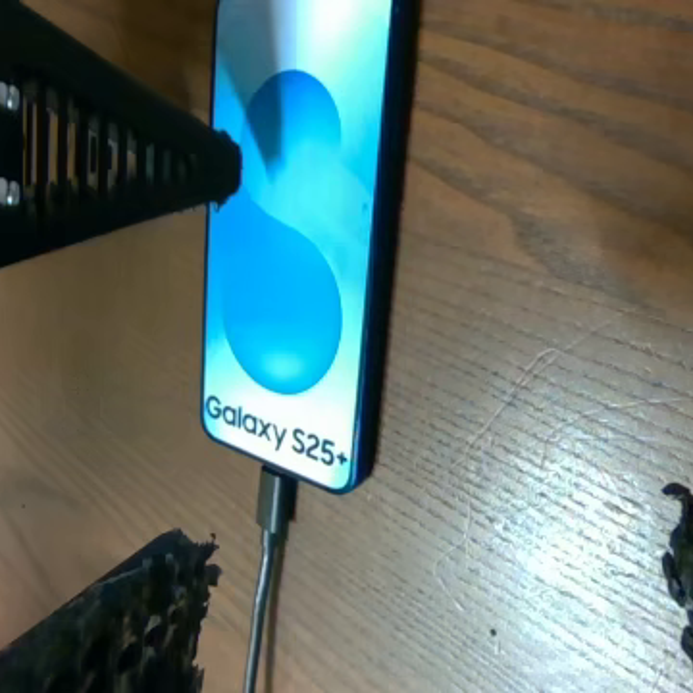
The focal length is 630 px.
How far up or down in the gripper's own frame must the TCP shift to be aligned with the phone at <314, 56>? up: 72mm
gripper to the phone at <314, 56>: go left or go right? left
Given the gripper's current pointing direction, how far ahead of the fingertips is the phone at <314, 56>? 132mm
